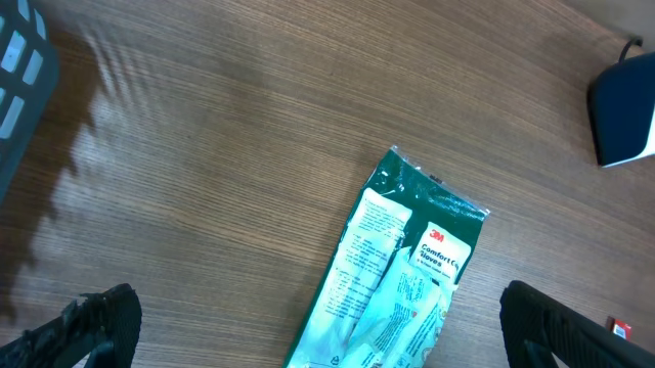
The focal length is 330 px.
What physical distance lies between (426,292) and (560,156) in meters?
0.247

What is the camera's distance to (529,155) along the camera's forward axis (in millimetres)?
375

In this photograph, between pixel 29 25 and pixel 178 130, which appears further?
pixel 178 130

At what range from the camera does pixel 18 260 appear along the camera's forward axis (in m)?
0.240

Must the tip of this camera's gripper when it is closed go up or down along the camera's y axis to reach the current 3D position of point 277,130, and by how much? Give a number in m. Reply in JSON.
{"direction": "up", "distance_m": 0.083}

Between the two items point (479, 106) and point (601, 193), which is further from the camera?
point (601, 193)

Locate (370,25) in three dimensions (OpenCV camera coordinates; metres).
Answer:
(0.042, -0.159, 0.329)

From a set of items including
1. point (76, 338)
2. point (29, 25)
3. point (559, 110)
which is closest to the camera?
point (76, 338)

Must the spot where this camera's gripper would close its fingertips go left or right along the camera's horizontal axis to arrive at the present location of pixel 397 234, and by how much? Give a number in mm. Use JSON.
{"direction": "right", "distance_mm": 65}

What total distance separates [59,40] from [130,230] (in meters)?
0.158

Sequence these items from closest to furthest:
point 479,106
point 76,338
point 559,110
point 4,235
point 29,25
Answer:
point 76,338
point 29,25
point 4,235
point 479,106
point 559,110

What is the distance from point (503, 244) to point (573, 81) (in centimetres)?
22.5

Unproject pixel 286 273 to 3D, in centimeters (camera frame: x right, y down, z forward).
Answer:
(-3.8, 7.8, 29.2)

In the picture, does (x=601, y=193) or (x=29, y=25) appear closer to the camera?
(x=29, y=25)

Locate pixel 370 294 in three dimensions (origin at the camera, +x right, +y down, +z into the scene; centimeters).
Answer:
(3.7, 9.7, 29.4)

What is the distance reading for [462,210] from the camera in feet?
1.104

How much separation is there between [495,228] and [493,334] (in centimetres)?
11.2

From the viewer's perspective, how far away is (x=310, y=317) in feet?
0.929

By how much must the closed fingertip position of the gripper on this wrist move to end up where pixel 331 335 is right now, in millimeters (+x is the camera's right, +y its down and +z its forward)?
(3, 94, 186)

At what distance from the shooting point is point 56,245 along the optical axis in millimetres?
247

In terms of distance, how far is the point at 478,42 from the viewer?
0.364 metres

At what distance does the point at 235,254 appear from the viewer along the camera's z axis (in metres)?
0.282

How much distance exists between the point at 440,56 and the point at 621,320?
15.19 inches

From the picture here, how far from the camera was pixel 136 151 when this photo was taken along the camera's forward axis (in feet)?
0.870

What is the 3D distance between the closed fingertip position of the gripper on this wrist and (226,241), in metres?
0.204

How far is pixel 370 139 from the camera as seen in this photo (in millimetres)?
322

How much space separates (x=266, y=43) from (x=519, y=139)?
0.291m
